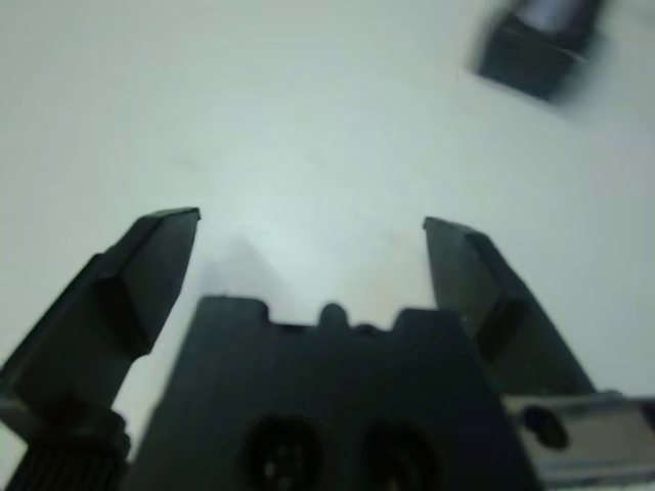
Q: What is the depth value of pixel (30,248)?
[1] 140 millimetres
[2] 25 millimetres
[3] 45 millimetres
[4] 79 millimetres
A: 1
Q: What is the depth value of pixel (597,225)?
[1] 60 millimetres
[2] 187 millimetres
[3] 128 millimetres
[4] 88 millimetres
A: 3
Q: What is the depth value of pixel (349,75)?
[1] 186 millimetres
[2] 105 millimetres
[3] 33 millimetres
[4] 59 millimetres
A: 1
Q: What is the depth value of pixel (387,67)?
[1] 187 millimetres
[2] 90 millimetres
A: 1
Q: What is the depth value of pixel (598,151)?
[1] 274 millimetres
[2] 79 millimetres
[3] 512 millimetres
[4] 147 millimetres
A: 4
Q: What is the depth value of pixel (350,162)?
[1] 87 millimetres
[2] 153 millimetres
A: 2
